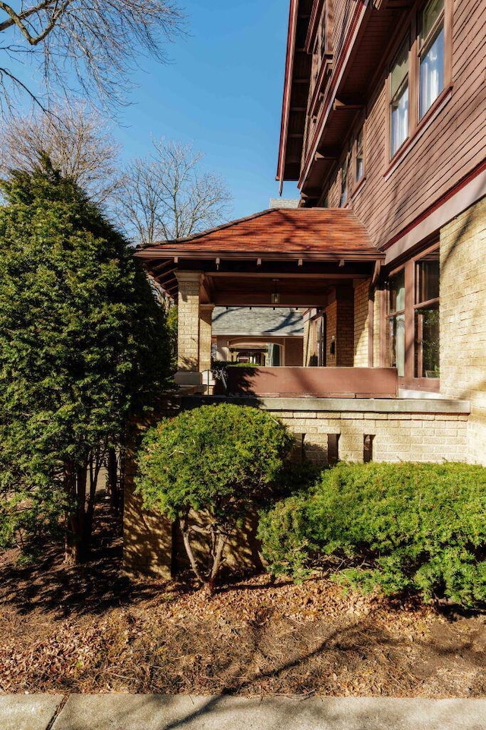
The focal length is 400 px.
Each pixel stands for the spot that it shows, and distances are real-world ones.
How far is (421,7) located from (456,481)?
22.2ft

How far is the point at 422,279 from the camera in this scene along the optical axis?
20.3 feet

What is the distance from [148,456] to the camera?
3766mm

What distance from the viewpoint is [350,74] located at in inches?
312

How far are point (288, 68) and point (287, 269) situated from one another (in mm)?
10832

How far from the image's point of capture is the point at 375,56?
7.41m

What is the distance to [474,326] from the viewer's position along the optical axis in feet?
14.7

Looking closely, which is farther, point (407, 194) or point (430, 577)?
point (407, 194)

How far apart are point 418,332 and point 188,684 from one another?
5.32m

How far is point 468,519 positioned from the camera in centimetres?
318

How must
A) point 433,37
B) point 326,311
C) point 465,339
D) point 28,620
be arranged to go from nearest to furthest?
point 28,620 < point 465,339 < point 433,37 < point 326,311

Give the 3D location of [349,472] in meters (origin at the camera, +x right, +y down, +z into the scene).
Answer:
(1.06, 1.06, 3.96)

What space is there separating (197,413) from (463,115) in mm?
4593

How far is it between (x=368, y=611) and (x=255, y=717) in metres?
1.62

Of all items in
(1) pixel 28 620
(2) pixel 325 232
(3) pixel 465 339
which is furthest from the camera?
(2) pixel 325 232

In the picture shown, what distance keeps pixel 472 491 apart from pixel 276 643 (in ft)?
6.88

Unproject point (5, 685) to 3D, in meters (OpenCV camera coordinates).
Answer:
(-1.71, 2.31, 2.88)

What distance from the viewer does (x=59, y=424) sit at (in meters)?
3.54

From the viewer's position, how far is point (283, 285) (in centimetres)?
1066

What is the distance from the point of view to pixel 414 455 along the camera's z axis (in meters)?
4.48

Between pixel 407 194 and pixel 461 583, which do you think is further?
pixel 407 194

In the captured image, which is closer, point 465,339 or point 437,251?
point 465,339

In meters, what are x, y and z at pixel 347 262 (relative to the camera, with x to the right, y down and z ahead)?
(1.96, -1.92, 7.50)
